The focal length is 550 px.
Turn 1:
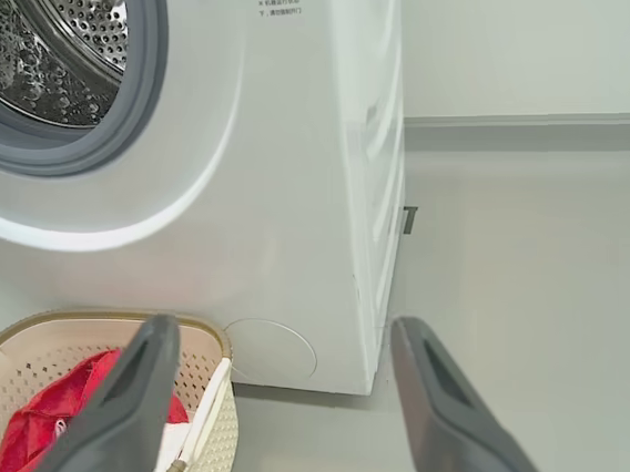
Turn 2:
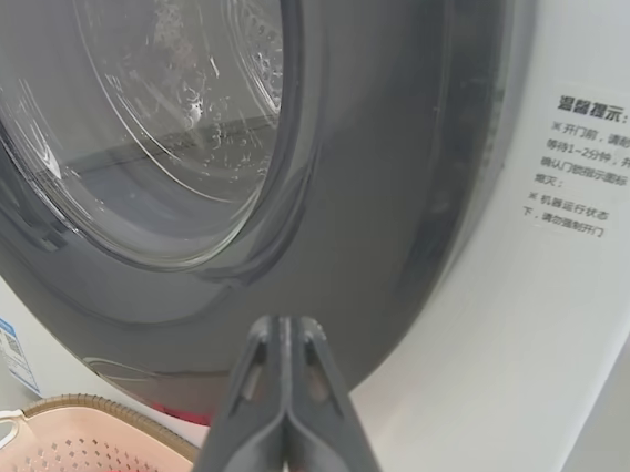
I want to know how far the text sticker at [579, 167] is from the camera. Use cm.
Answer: 21.0 cm
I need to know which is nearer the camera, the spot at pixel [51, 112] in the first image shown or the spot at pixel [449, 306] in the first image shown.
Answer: the spot at pixel [51, 112] in the first image shown
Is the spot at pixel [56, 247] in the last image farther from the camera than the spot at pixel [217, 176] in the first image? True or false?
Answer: false
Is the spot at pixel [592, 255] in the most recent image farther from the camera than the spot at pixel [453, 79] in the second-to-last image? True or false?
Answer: false
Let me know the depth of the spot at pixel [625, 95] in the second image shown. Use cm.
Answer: 19.6 cm
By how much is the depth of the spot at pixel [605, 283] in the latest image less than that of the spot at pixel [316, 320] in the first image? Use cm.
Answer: 32.7 cm
